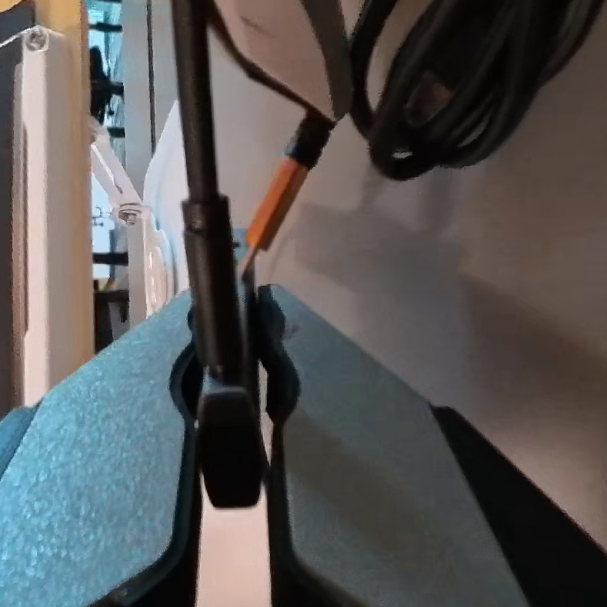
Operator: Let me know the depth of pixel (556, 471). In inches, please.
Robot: 5 in.
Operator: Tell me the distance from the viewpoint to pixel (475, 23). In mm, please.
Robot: 124 mm.
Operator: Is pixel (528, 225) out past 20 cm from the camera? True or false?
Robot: False.
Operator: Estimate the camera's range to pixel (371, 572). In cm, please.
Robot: 7 cm.
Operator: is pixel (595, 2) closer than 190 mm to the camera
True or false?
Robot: True.
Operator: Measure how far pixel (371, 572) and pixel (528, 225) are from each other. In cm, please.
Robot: 8 cm.
